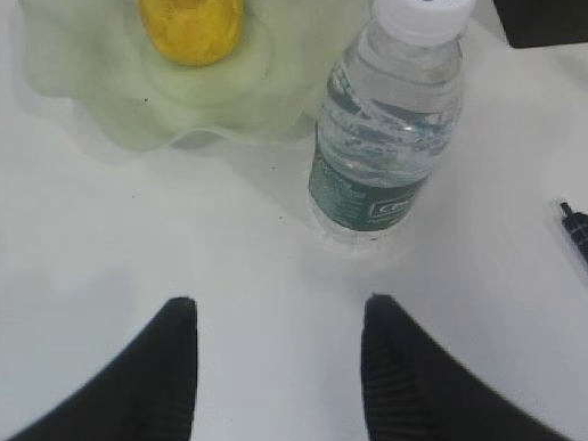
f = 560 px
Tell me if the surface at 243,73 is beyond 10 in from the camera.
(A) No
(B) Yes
(B) Yes
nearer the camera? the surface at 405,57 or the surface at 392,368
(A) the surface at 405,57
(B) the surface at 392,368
(B) the surface at 392,368
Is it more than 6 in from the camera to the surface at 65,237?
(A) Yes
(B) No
(A) Yes
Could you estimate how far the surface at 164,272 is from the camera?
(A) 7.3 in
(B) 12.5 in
(B) 12.5 in
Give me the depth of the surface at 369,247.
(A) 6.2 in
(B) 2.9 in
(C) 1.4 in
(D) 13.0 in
(D) 13.0 in
